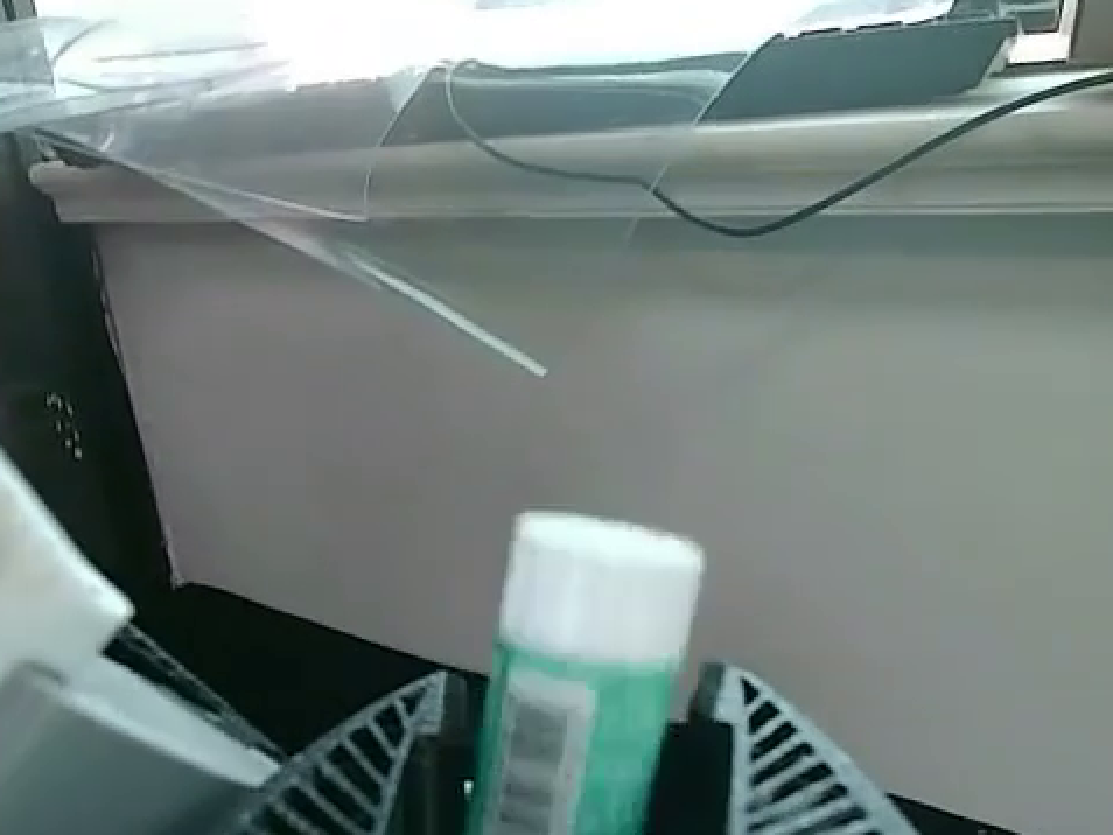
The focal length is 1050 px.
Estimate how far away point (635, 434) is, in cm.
46.7
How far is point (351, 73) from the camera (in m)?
0.456
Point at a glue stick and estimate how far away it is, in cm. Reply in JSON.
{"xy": [565, 777], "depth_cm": 11.5}
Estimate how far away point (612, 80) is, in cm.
40.2
